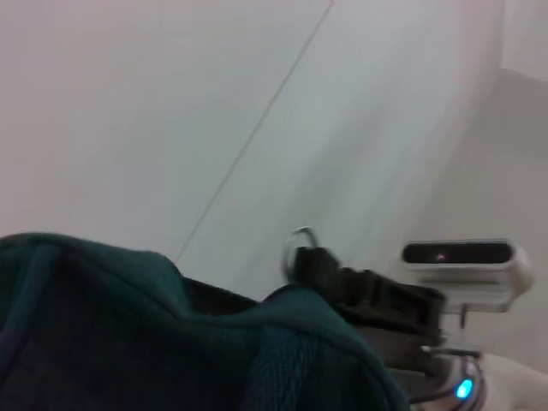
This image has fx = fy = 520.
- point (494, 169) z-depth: 1.64 meters
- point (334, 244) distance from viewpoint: 1.11 meters
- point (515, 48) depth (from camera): 1.57 meters
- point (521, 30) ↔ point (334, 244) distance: 0.91 meters
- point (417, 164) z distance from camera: 1.34 meters
